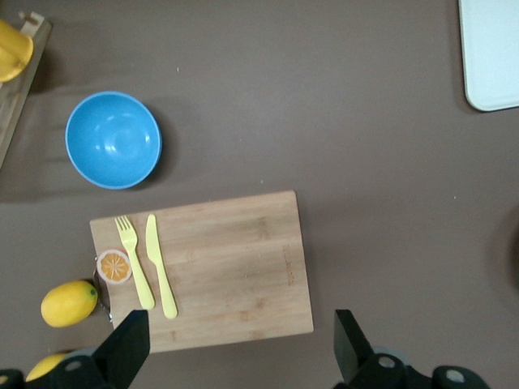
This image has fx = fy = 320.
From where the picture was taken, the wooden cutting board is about 50.2 cm away.
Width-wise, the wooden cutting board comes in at 25.3 cm.
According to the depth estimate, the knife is 49.8 cm from the camera.
